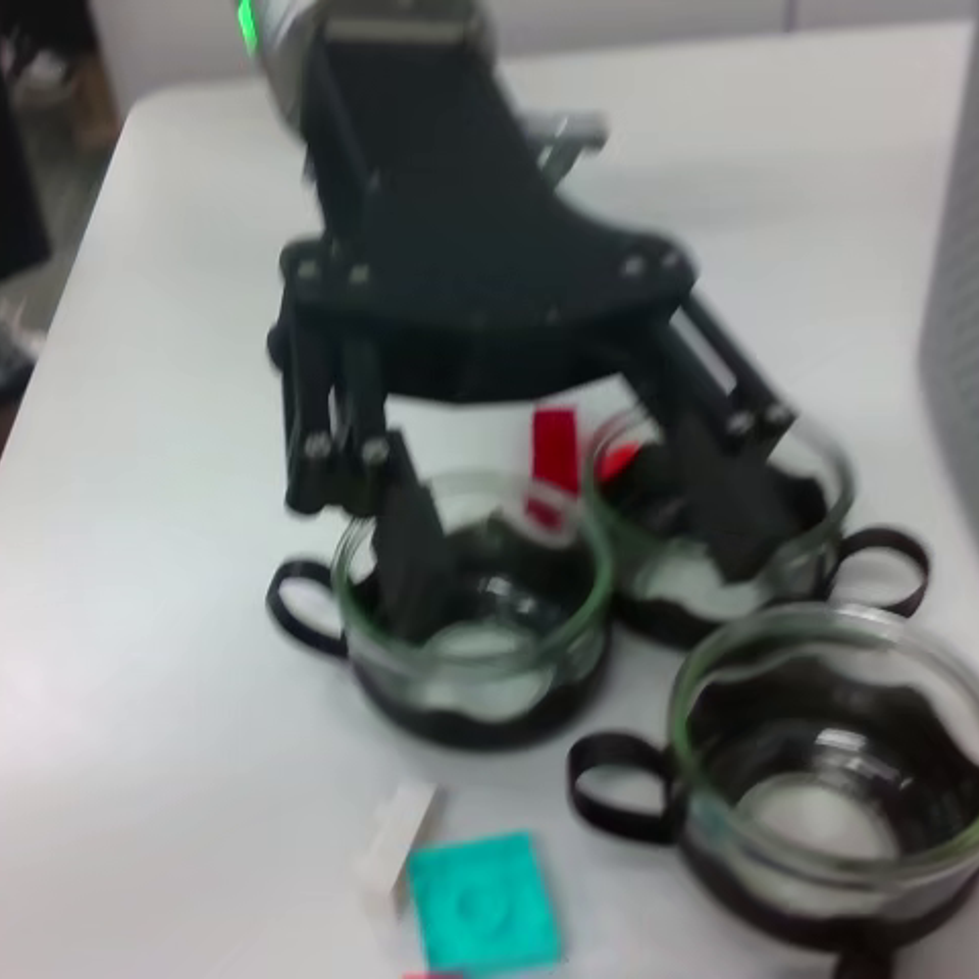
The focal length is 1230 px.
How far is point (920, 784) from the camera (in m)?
0.298
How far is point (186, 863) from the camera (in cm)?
31.8
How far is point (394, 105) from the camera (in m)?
0.310
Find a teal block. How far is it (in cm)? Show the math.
Position in the image: (482, 902)
Edge pixels: (418, 917), (547, 897)
Apparent span = √((547 − 418)² + (917 − 897)²) = 131 px
Physical span ≈ 3.1 cm
Depth = focal length × physical span / apparent span = 1230 × 3.1 / 131 = 29.1 cm
